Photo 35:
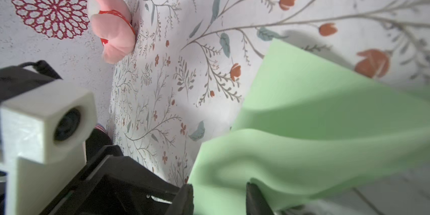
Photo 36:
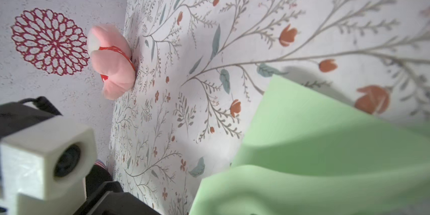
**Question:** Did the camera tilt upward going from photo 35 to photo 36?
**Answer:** yes

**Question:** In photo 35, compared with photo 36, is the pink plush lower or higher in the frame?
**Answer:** higher

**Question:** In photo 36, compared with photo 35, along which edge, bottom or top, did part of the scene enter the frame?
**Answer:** top

